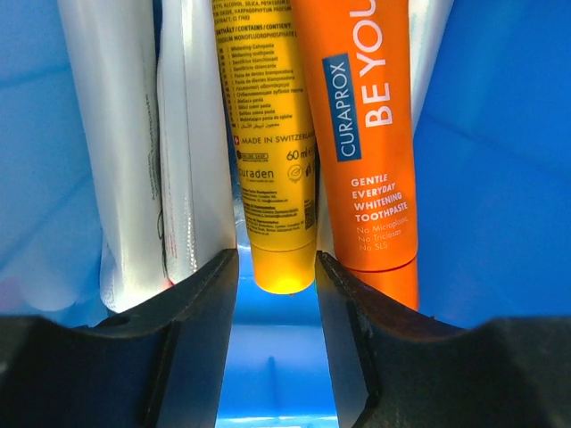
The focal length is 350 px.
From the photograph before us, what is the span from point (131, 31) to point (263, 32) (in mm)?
37

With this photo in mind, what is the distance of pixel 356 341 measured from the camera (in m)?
0.082

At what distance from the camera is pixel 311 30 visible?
9.4 cm

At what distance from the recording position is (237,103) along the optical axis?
0.113m

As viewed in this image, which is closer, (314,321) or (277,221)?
(277,221)

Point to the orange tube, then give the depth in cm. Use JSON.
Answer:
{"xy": [370, 134], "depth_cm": 10.0}

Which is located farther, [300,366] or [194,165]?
[300,366]

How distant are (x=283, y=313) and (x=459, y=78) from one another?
143 mm

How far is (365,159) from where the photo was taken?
10.3cm

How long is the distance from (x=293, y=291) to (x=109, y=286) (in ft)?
0.236

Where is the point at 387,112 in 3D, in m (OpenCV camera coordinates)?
(0.031, -0.030, 0.099)

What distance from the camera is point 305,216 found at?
13.0 cm

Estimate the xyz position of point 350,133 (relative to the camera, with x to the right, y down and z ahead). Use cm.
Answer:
(2.1, -2.4, 10.2)

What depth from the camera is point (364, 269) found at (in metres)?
0.119

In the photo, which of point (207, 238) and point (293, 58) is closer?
point (293, 58)

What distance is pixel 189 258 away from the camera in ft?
0.432

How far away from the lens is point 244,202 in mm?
133

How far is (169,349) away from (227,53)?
0.085m

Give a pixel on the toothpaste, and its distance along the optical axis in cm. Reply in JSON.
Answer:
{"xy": [272, 134], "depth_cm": 11.5}
